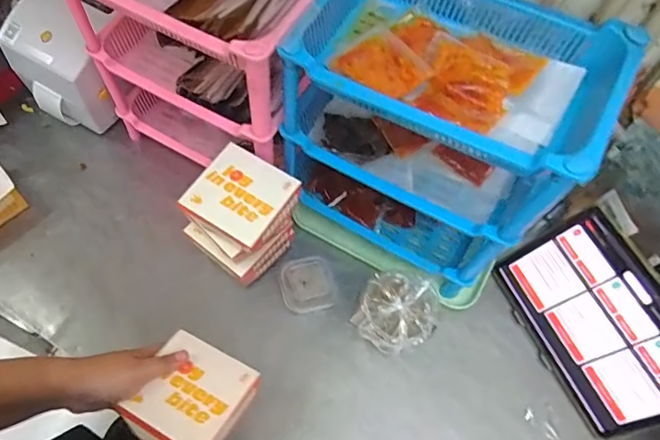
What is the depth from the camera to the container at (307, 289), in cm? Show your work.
Edges: (279, 287), (337, 287)
Actual span parallel to the image plane ≈ 8.3 cm
Span in pixels = 337 − 279 = 58 px
Focal length ≈ 480 px
Depth = focal length × actual span ÷ span in pixels = 480 × 8.3 ÷ 58 = 68.7 cm
